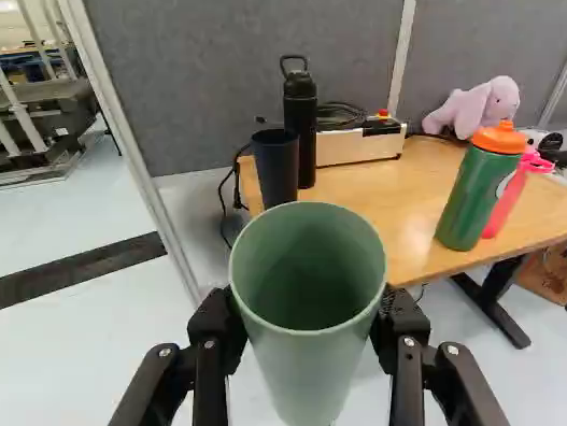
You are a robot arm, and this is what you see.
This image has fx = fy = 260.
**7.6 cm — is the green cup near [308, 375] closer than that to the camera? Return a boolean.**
false

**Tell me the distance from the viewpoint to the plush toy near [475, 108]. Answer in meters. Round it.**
0.75 m

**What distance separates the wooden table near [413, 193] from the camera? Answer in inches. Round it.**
24 in

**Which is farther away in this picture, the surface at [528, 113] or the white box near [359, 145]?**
the surface at [528, 113]

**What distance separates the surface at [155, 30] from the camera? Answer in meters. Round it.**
0.69 m

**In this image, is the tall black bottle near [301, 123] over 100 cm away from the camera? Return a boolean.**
false

